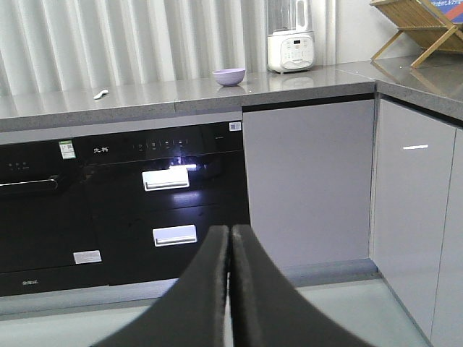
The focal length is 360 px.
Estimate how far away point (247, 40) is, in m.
1.791
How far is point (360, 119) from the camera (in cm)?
127.4
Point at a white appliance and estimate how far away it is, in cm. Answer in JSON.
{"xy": [291, 44], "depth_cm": 158.2}
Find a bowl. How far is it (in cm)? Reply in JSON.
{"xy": [229, 75], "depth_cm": 138.3}
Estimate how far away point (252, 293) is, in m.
0.078
